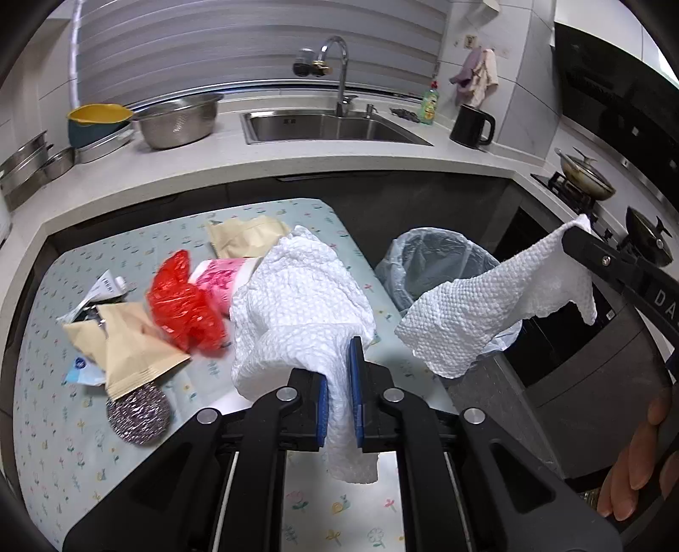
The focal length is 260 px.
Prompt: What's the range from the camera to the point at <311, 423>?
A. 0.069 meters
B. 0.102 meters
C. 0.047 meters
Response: A. 0.069 meters

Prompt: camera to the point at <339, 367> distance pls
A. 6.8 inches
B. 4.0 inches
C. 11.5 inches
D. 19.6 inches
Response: B. 4.0 inches

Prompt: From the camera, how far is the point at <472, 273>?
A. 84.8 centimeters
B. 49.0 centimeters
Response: B. 49.0 centimeters

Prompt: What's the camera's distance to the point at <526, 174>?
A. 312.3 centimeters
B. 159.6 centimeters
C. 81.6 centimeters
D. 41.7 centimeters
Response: C. 81.6 centimeters

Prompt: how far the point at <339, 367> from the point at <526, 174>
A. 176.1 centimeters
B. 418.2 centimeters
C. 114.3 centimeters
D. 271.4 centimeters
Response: C. 114.3 centimeters

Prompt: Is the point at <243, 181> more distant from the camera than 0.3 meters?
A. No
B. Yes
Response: B. Yes

